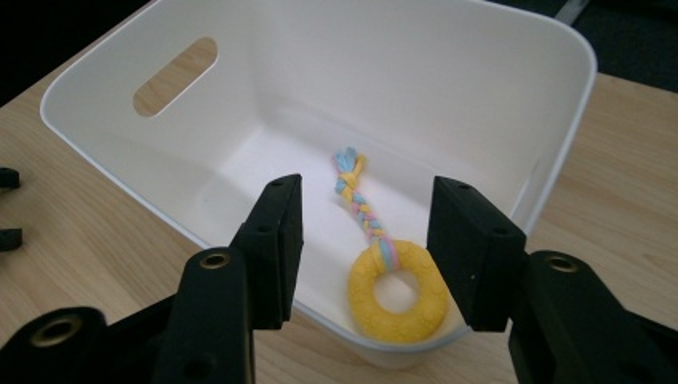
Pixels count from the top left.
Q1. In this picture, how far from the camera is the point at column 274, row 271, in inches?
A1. I'd say 2.9 in.

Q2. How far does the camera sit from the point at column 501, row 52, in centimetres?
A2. I'd estimate 19.6 cm.

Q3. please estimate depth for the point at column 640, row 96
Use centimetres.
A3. 31.3 cm, roughly.

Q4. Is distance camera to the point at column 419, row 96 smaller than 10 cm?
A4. No.

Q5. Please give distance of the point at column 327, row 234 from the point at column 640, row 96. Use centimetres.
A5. That's roughly 31.0 cm.

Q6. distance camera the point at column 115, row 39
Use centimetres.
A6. I'd estimate 21.8 cm.

